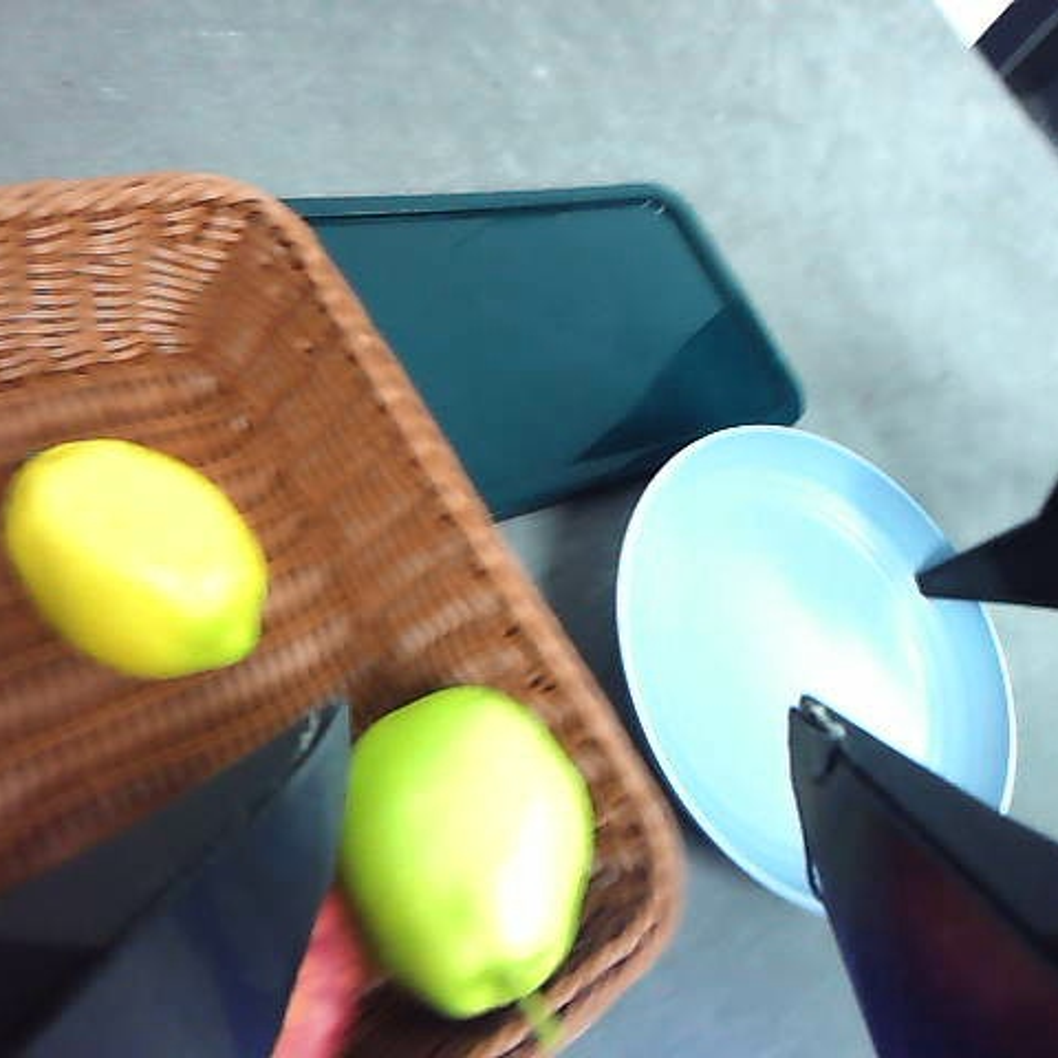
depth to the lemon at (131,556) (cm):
27
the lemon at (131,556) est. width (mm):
79
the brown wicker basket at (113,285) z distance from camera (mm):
342
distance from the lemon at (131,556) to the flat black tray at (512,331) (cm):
23
